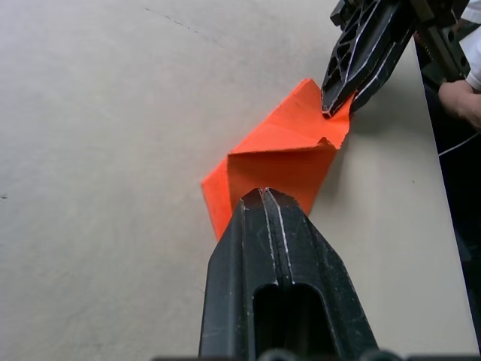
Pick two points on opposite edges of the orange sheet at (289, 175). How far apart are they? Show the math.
Physical size ≈ 3.9 cm
Opposite edges: (249, 134), (313, 199)
Apparent size = √((313 - 249)² + (199 - 134)²) = 91 px
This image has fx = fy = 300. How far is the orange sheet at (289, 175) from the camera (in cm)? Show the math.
Distance from the camera = focal length × physical size / apparent size = 300 × 3.9 / 91 = 12.9 cm
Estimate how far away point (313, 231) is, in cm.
7.1
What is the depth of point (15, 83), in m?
0.105
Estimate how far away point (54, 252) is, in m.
0.081
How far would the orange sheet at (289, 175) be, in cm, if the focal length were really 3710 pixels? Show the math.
Distance from the camera = focal length × physical size / apparent size = 3710 × 3.9 / 91 = 159.0 cm
